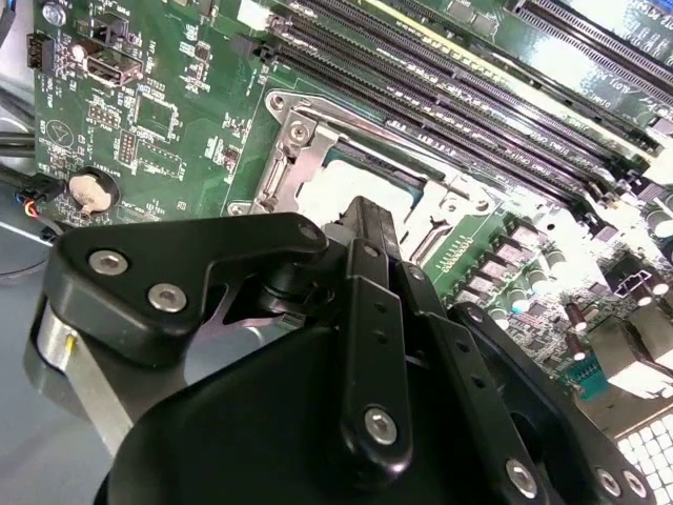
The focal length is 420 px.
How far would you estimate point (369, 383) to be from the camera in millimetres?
71

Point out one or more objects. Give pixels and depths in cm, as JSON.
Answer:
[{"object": "cpu", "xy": [379, 169], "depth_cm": 17.1}]

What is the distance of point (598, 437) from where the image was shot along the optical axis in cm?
9.3

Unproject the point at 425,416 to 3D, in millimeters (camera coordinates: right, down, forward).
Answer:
(18, 33, 81)

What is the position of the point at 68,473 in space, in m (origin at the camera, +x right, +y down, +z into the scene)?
(-0.098, 0.083, 0.152)

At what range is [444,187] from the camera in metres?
0.171

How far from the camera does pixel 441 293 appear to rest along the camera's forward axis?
210 millimetres

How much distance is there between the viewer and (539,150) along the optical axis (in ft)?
0.518

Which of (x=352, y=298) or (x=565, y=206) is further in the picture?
(x=565, y=206)

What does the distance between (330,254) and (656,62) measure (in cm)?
12.1

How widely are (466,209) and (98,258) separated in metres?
0.144

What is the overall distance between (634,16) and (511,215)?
0.079 metres

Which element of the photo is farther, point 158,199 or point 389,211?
point 158,199

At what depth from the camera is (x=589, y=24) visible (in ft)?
0.417

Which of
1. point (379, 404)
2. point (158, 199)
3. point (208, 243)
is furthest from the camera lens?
point (158, 199)

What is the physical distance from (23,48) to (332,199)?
0.150 meters

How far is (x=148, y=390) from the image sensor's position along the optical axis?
70mm

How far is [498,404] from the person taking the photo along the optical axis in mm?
82
